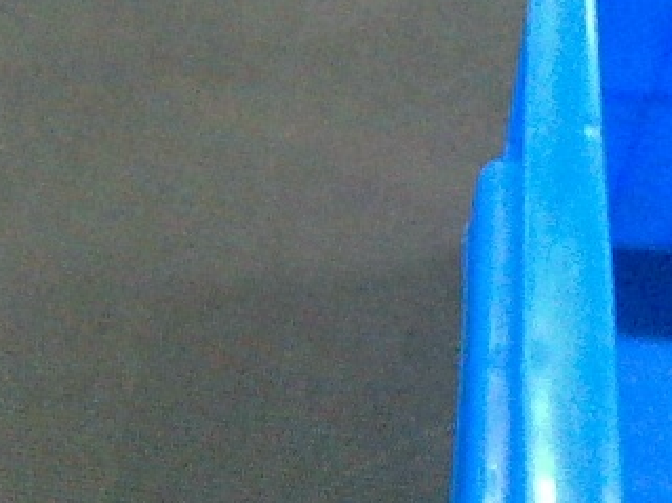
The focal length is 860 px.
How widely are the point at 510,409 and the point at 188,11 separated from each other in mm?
413

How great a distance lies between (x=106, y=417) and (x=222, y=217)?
4.34 inches

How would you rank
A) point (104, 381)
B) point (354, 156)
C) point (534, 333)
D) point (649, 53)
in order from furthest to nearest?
point (354, 156), point (104, 381), point (649, 53), point (534, 333)

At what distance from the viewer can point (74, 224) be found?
0.387m

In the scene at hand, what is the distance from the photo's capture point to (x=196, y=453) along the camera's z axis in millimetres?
306

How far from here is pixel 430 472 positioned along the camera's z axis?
298mm

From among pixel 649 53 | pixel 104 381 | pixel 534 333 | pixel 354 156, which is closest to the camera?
pixel 534 333

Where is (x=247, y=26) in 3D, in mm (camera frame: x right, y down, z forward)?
(-49, -123, 487)

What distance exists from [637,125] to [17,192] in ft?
0.894

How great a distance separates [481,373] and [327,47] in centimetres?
35.5

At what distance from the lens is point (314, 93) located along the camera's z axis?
0.446 meters

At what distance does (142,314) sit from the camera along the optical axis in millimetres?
350

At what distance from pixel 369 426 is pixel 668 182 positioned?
0.467 feet

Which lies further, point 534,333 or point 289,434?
point 289,434

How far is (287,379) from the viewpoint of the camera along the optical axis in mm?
326

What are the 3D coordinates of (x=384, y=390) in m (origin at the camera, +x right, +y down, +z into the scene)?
(0.019, 0.054, 0.322)

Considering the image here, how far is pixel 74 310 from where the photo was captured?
352 millimetres

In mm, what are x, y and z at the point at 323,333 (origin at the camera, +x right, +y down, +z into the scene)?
(-5, 34, 341)

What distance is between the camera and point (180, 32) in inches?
19.11

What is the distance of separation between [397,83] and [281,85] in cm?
6.0

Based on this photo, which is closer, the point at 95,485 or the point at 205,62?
the point at 95,485

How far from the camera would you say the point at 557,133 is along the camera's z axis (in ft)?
0.532

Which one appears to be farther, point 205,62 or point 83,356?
point 205,62
